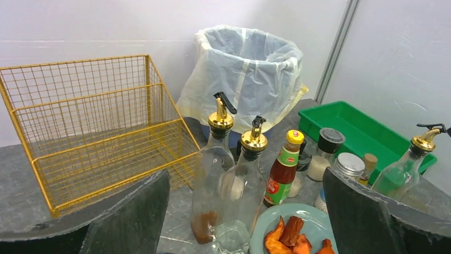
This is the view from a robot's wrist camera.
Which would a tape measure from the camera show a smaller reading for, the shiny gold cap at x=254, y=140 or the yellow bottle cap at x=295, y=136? the shiny gold cap
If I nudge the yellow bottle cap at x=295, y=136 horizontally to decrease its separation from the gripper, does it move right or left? left
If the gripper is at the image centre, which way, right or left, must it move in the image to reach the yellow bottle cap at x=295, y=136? right
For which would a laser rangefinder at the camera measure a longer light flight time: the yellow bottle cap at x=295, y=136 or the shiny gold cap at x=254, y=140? the yellow bottle cap
